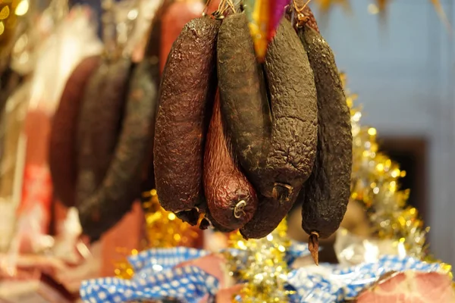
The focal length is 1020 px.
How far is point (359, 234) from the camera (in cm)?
144.1
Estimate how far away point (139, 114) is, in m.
1.48
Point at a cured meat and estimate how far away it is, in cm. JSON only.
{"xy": [185, 118], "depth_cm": 101.4}
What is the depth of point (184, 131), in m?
1.01
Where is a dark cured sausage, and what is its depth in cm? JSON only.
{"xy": [331, 147], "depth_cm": 101.5}
